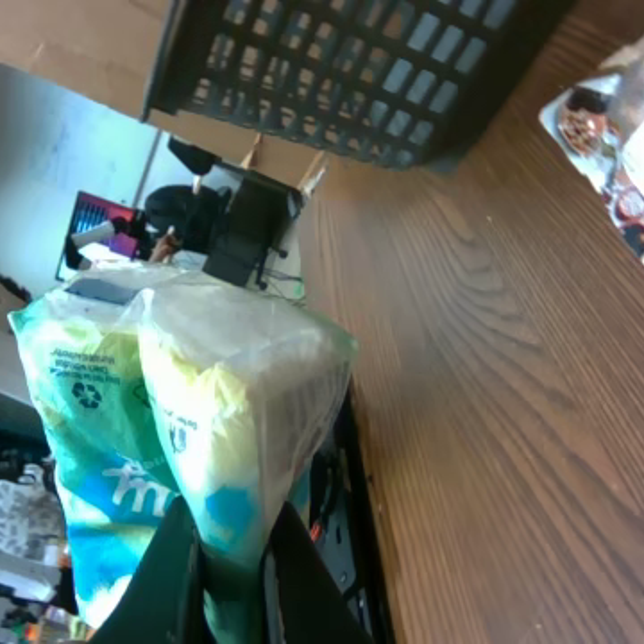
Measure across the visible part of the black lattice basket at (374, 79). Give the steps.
Actual size ≈ 30.2 cm
Opposite edges: (151, 84), (514, 84)
Size in pixels = 514 − 151 = 363 px
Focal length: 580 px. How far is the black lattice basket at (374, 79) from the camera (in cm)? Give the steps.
Distance = focal length × actual size ÷ size in pixels = 580 × 30.2 ÷ 363 = 48.3 cm
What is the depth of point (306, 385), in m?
0.087
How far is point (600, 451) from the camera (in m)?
0.303
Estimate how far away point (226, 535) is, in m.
0.079
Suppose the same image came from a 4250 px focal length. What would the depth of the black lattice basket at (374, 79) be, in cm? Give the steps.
Distance = focal length × actual size ÷ size in pixels = 4250 × 30.2 ÷ 363 = 353.6 cm
